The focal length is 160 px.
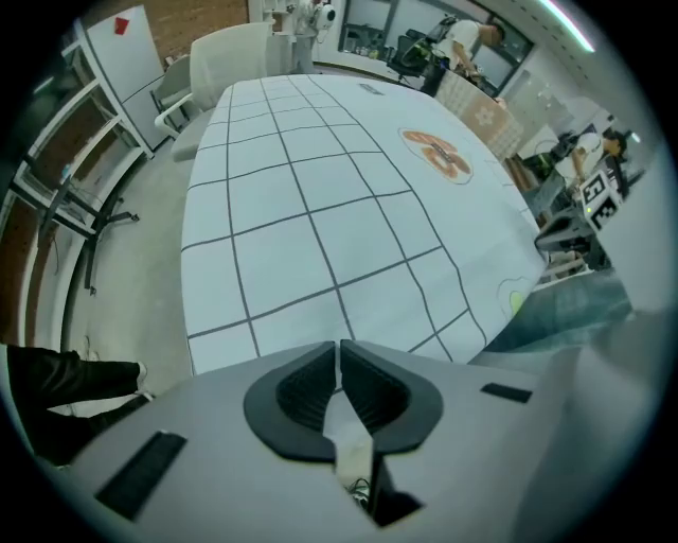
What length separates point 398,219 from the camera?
0.500ft

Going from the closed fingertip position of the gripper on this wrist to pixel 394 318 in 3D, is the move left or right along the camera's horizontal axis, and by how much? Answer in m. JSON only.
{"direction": "right", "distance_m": 0.042}

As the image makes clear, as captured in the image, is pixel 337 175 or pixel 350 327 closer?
pixel 350 327

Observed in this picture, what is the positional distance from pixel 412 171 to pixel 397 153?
0.117ft

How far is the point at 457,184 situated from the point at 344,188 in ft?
0.615

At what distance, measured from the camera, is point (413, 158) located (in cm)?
18.9

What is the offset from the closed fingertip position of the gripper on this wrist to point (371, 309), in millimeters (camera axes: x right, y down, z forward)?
(21, -18, 15)

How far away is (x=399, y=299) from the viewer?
130 millimetres

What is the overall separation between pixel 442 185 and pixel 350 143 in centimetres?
13.7

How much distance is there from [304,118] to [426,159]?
0.628 feet

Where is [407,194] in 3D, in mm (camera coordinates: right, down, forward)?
(82, -81, 163)

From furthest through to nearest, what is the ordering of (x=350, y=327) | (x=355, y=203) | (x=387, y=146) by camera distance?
(x=387, y=146) → (x=355, y=203) → (x=350, y=327)

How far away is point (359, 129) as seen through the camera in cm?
18.9

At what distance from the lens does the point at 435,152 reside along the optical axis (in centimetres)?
21.0

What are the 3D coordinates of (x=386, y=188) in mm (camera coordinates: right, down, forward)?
(56, -85, 160)

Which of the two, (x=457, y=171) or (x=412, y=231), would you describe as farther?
(x=457, y=171)

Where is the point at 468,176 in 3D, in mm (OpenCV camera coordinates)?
(235, -157, 210)

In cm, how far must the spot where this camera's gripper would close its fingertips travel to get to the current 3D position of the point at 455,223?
18.4

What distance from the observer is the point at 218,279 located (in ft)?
0.369

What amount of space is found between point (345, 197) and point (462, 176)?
22.5cm

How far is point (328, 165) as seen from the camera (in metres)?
0.157

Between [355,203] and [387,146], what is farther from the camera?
[387,146]

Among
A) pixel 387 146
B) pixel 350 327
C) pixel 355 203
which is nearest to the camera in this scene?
pixel 350 327

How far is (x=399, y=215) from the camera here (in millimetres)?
154

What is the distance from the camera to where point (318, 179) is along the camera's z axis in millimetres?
151
